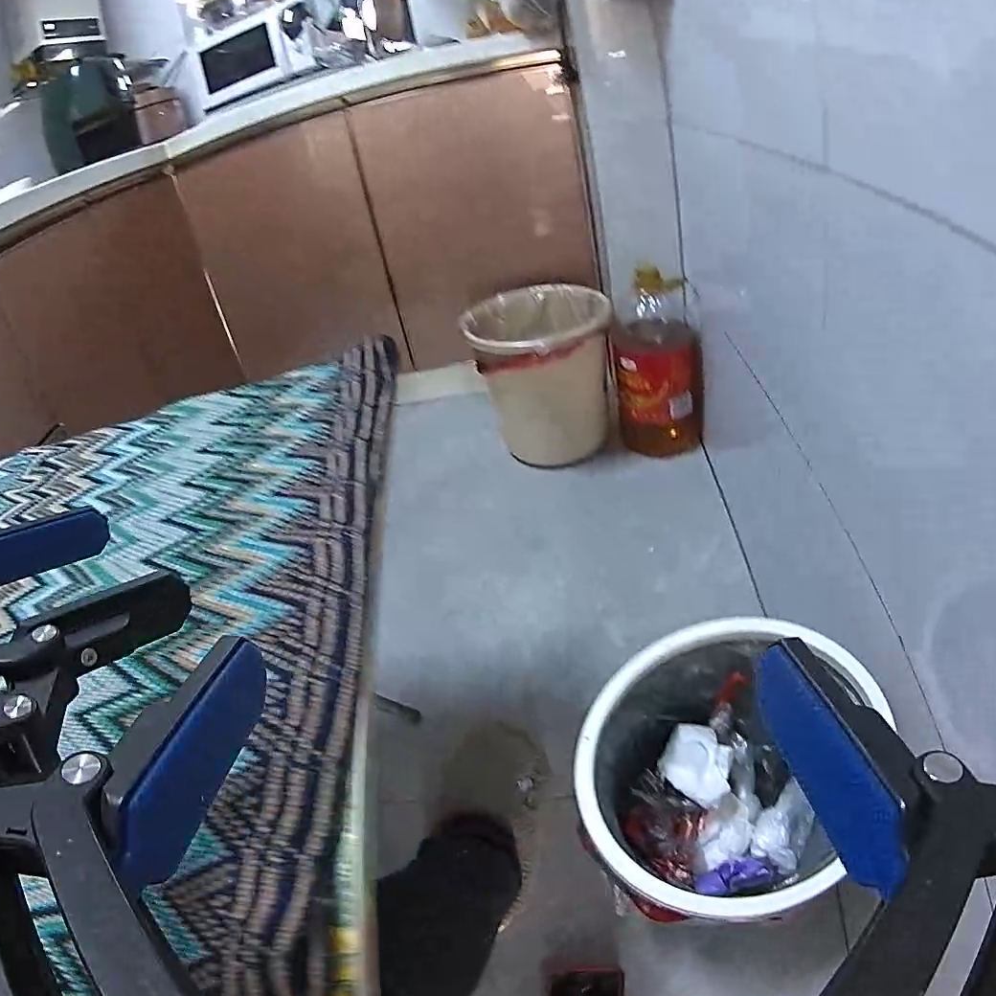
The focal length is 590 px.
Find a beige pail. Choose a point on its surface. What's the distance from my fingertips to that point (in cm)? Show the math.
Where the fingertips would meet: at (517, 637), depth ≈ 12.9 cm
Beige pail: at (550, 384), depth ≈ 100.0 cm
Forward = object depth - fingertip depth = 100.0 - 12.9 = 87.1 cm
Right of the fingertips ≈ 6.3 cm
Down from the fingertips ≈ -19.1 cm
Total distance = √(forward² + right² + down²) = √(87.1² + 6.3² + (-19.1)²) = 89.4 cm
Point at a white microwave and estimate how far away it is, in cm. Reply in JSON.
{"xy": [238, 60], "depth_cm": 130.0}
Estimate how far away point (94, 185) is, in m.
0.803
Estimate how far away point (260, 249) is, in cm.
118.1
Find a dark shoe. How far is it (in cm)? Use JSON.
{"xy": [449, 863], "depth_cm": 43.5}
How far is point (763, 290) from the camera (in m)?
0.610
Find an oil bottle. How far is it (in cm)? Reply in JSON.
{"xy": [660, 374], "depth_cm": 99.7}
